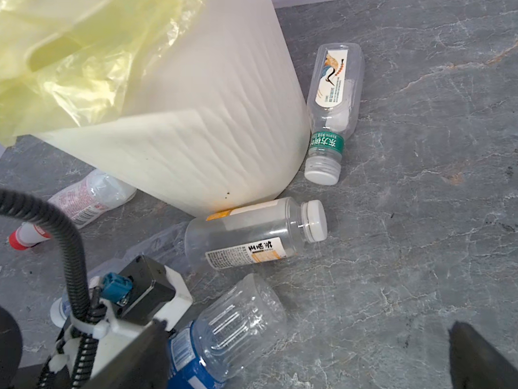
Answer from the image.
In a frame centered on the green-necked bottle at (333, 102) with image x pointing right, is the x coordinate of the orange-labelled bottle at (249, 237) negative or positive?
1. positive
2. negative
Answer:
2
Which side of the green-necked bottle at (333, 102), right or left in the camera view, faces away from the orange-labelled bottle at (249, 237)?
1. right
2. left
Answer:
1
